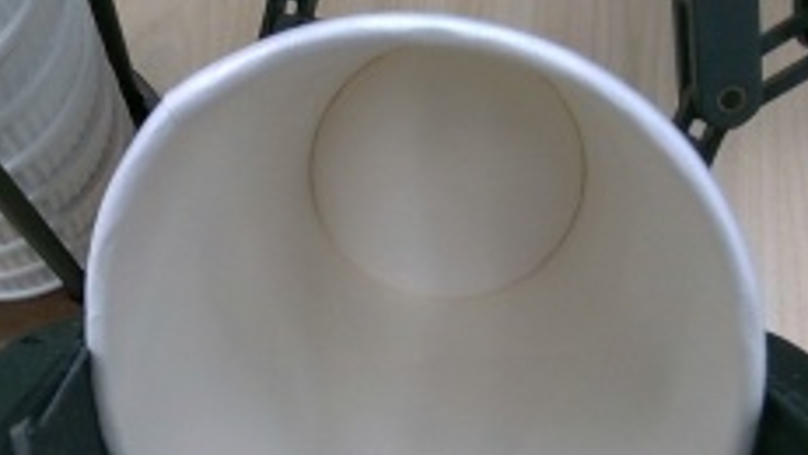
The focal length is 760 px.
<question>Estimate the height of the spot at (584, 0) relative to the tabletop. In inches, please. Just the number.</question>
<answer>0.0</answer>
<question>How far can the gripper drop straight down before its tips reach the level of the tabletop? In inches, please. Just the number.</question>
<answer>4.5</answer>
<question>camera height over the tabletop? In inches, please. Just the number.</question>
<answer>8.8</answer>
